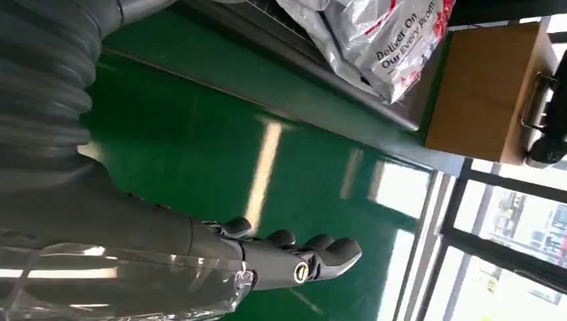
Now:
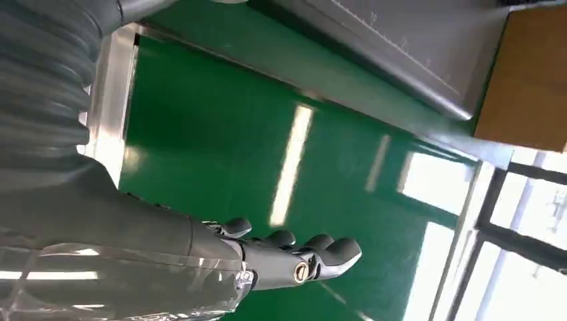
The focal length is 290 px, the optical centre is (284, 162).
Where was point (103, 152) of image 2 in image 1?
hidden
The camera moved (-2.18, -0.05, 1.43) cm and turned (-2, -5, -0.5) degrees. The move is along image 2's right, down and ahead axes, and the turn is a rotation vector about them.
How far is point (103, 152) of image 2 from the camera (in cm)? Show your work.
Same point in image 1: hidden, so can't triangulate
Estimated depth ≈ 22.8 cm
